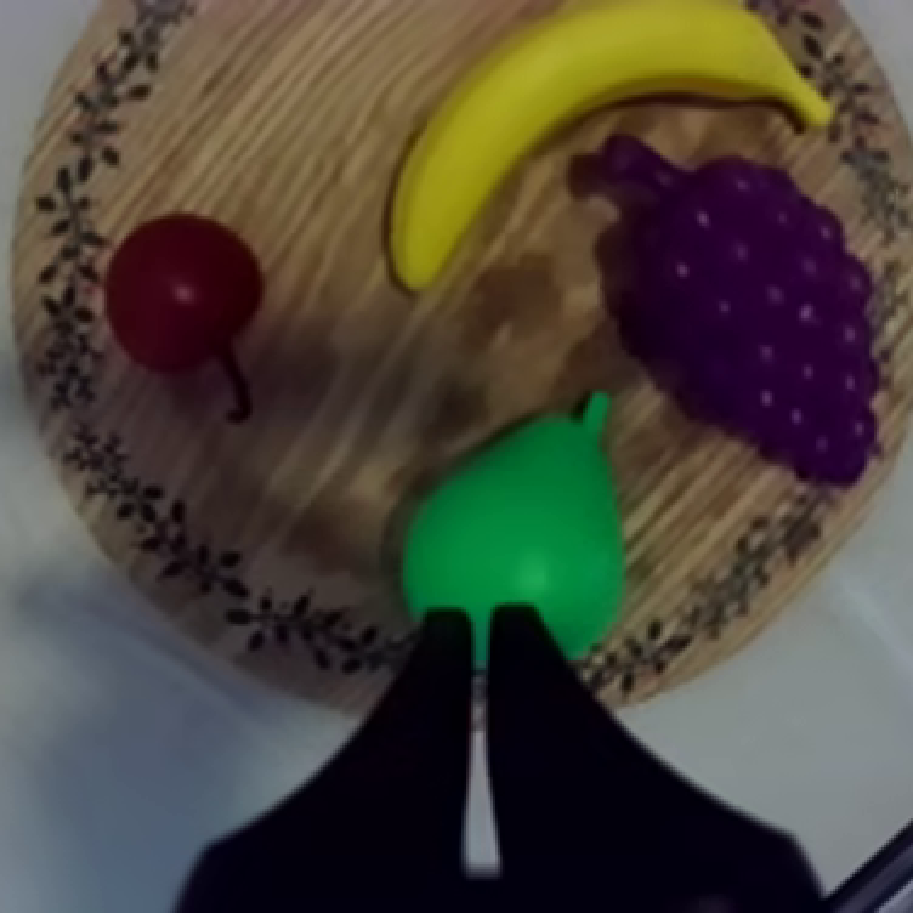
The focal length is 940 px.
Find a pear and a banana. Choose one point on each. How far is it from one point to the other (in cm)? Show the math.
Pear: at (518, 540), depth: about 28.3 cm
Banana: at (586, 98), depth: about 29.0 cm
Offset across the image: about 14.5 cm
Depth offset = 29.0 - 28.3 = 0.7 cm
Straight-line distance = sqrt(offset across the image^2 + depth offset^2) = sqrt(14.5^2 + 0.7^2) = 14.5 cm
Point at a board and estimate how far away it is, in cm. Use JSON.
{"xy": [331, 365], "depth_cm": 32.9}
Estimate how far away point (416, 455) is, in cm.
33.4
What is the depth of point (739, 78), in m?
0.294
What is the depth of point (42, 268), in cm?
31.0
